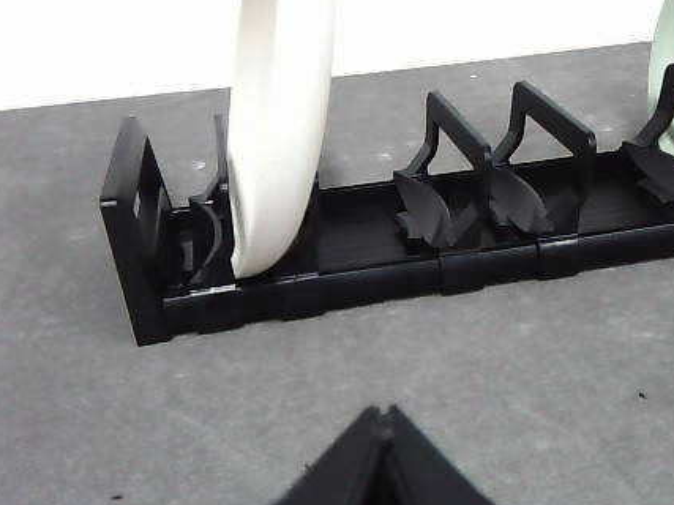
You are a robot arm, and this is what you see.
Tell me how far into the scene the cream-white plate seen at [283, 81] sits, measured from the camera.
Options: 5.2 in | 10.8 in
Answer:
10.8 in
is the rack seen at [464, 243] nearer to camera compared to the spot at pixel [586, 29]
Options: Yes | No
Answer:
Yes
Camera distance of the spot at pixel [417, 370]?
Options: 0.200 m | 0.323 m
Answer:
0.323 m
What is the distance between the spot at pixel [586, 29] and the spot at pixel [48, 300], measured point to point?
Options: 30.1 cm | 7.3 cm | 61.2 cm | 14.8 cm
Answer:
61.2 cm
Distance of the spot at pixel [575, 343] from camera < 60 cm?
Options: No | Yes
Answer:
Yes
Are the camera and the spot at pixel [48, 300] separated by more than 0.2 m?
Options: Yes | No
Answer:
Yes
